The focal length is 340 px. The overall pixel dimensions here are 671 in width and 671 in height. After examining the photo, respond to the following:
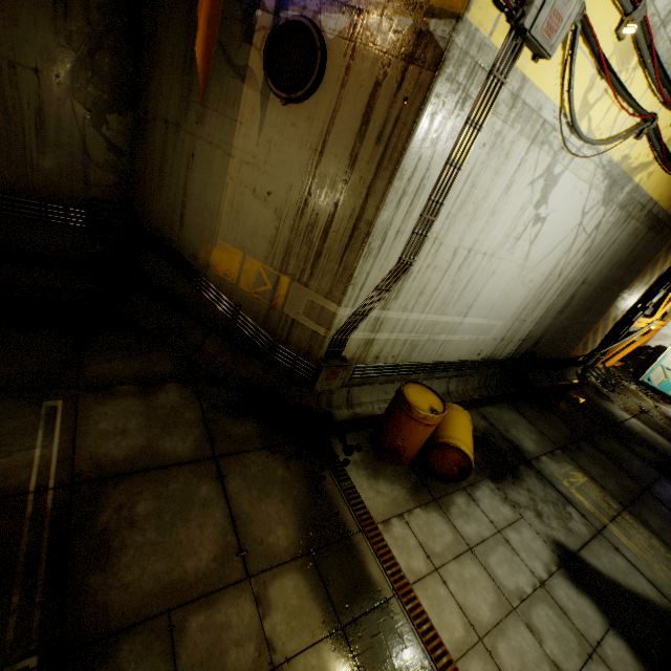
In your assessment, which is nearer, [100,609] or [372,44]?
[100,609]

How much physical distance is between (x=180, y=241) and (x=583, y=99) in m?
6.30

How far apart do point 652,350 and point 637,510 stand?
12111 mm

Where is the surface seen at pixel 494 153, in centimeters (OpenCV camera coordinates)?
(211, -241, 445)

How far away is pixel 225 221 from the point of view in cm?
511

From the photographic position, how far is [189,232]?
546 centimetres

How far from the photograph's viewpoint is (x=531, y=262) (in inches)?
256

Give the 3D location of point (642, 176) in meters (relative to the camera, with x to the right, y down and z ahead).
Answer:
(5.98, -3.10, 6.54)

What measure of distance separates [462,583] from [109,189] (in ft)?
25.7

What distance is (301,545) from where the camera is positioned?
3914 mm

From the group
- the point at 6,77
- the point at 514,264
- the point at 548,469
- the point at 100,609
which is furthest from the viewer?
the point at 548,469

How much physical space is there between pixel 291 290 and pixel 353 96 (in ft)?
8.33

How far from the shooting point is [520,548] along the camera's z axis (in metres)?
5.02

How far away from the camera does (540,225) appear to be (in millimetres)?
5926

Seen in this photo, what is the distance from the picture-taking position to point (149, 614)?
296cm

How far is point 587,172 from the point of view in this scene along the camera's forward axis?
5.64 meters

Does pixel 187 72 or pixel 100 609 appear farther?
pixel 187 72

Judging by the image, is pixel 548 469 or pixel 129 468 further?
pixel 548 469

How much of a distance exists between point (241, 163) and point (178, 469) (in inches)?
163

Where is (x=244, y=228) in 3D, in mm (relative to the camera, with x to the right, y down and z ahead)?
(-1355, -1605, 5012)

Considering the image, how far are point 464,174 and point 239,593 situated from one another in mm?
5495

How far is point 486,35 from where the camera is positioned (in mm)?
3461

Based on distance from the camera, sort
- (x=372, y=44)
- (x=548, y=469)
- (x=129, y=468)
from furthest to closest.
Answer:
(x=548, y=469), (x=129, y=468), (x=372, y=44)
